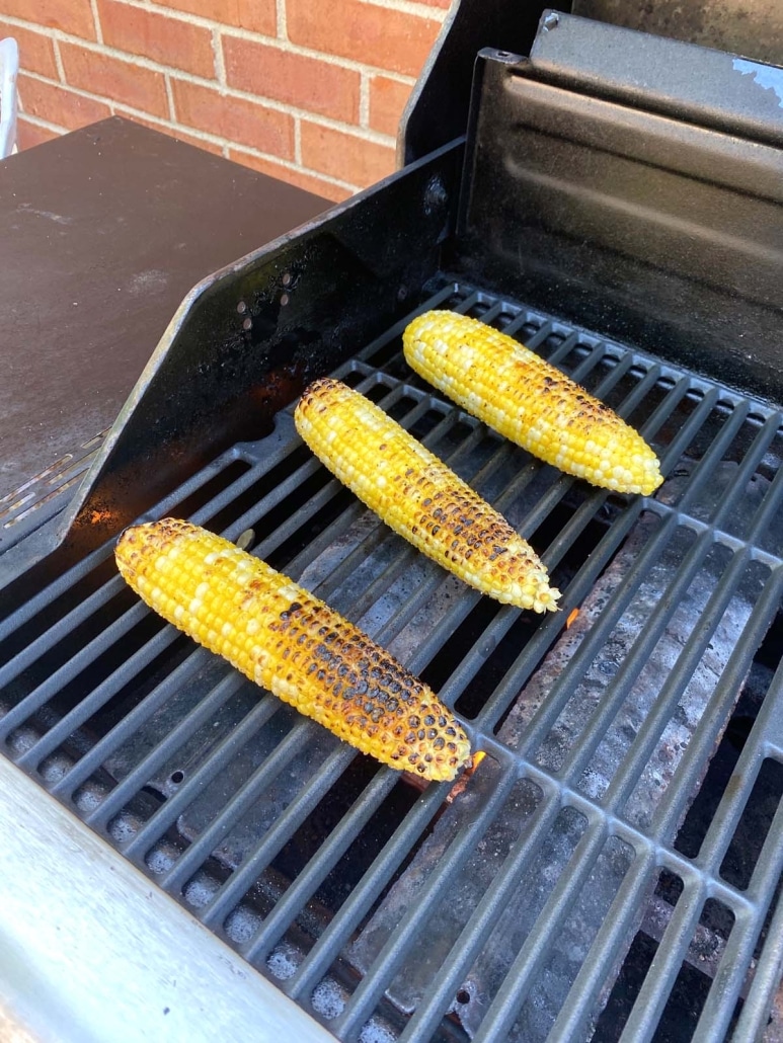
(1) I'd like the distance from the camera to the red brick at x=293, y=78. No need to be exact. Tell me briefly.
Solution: 1.4 m, roughly.
